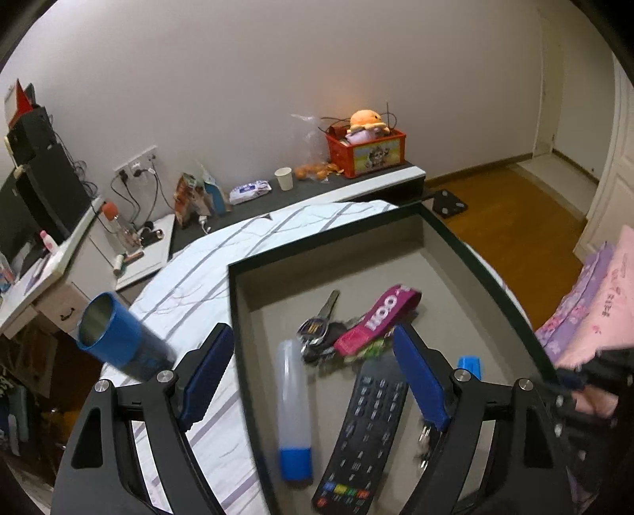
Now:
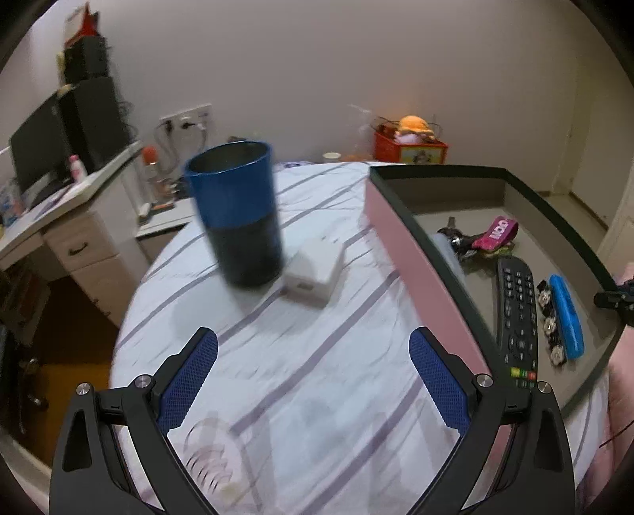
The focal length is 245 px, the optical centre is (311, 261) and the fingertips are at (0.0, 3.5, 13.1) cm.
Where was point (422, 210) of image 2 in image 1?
[300, 287]
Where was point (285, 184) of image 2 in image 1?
[187, 268]
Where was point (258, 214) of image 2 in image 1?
[132, 351]
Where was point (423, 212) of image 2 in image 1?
[301, 290]
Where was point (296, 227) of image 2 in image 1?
[186, 326]
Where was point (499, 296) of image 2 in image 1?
[348, 412]
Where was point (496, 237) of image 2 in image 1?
[373, 326]
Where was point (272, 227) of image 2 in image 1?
[147, 350]
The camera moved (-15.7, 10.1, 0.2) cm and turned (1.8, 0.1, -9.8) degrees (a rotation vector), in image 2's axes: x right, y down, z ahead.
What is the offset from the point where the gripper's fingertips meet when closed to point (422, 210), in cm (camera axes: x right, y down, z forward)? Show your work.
Match in image 1: (300, 287)
Lens distortion: too large to triangulate
Depth ≈ 28.1 cm
Right of the camera ≈ 13.8 cm
Down from the camera ≈ -6.4 cm
Offset = (right, down, depth) − fingertips = (13.8, -6.4, 28.1) − (0.0, 3.5, 13.1) = (13.8, -9.9, 15.0) cm
Between the fingers? no
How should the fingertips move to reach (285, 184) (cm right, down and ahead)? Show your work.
Match in image 1: (187, 268)
Lens distortion: too large to triangulate
Depth ≈ 34.6 cm
Right of the camera ≈ -3.9 cm
Down from the camera ≈ -11.3 cm
Offset = (right, down, depth) − fingertips = (-3.9, -11.3, 34.6) − (0.0, 3.5, 13.1) = (-3.9, -14.8, 21.5) cm
Between the fingers? no
